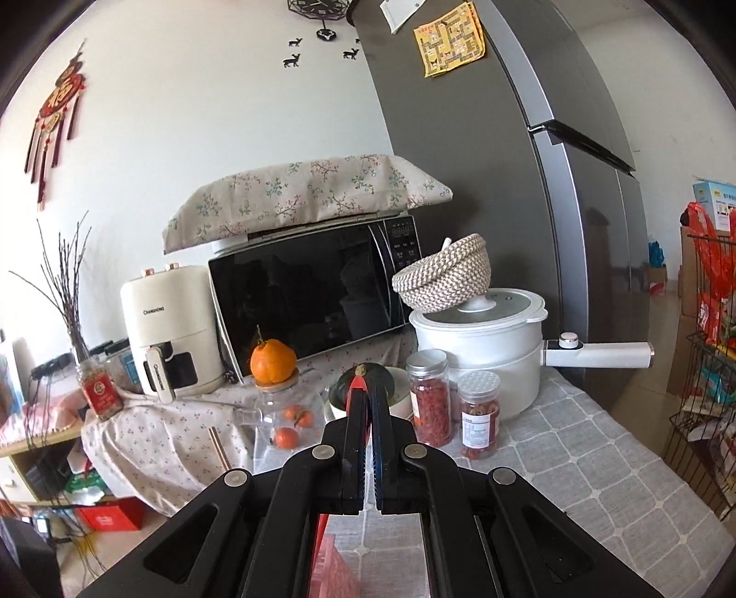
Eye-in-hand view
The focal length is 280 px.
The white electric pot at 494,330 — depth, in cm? 35.7 cm
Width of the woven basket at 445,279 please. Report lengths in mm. 84 mm
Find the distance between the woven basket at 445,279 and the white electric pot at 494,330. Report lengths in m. 0.107 m
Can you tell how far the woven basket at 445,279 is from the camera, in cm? 41.0 cm
